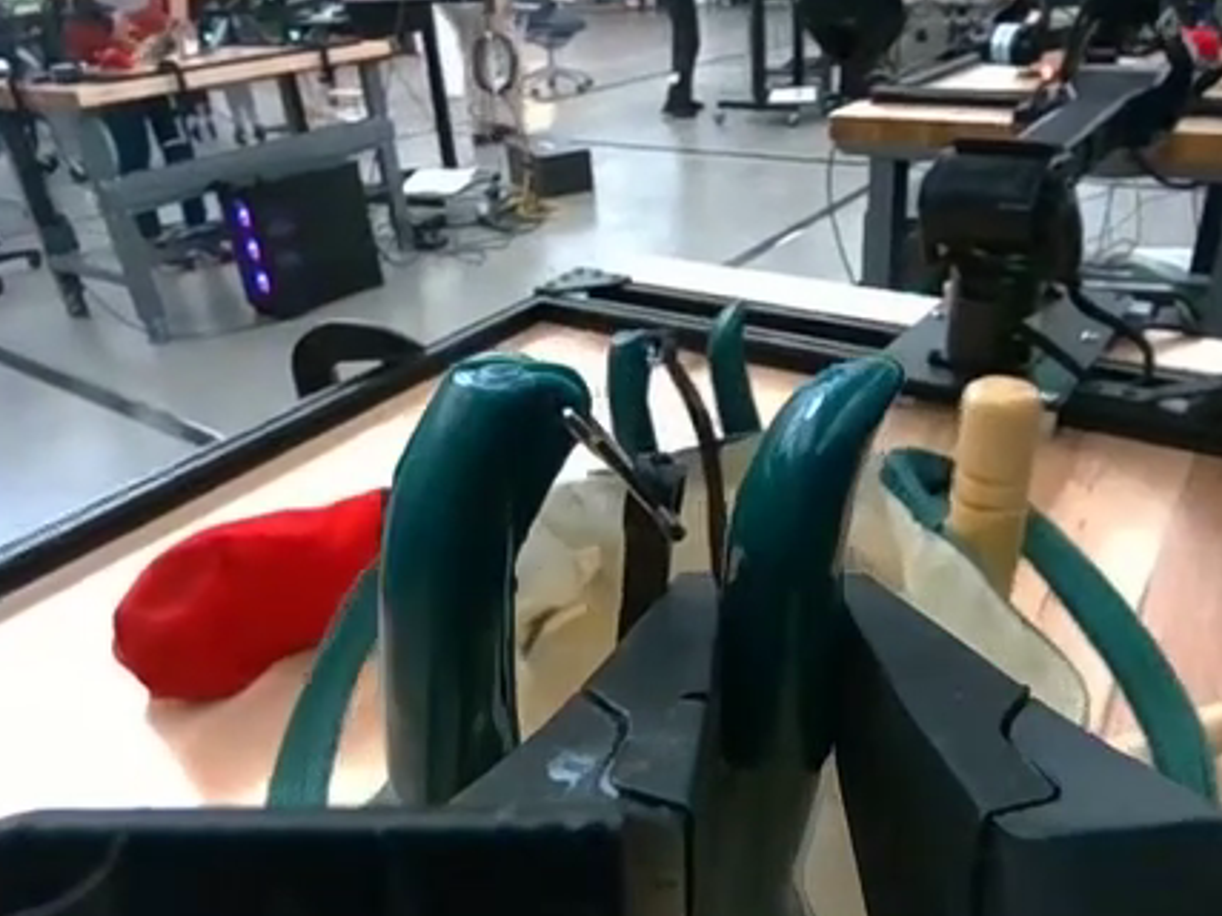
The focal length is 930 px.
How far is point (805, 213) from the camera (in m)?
4.18
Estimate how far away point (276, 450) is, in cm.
59.5
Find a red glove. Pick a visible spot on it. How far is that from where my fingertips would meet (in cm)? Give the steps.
Where the fingertips would meet: pixel (770, 637), depth ≈ 11.0 cm
Red glove: pixel (230, 605), depth ≈ 39.2 cm
Ahead = object depth − fingertip depth = 39.2 − 11.0 = 28.2 cm
Right of the fingertips ≈ -20.3 cm
Down from the fingertips ≈ 3.6 cm
Distance = √(ahead² + right² + down²) = √(28.2² + (-20.3)² + 3.6²) = 34.9 cm
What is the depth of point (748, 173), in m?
4.91
